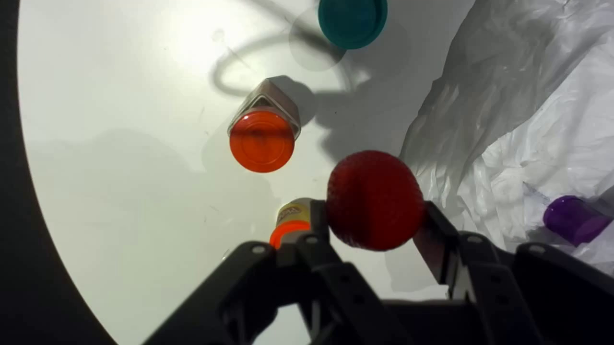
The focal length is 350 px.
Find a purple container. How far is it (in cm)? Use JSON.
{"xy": [573, 220], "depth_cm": 36.6}
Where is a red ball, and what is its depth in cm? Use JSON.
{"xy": [374, 191], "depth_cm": 15.2}
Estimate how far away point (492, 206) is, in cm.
38.6
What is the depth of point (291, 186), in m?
0.364
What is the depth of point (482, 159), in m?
0.365
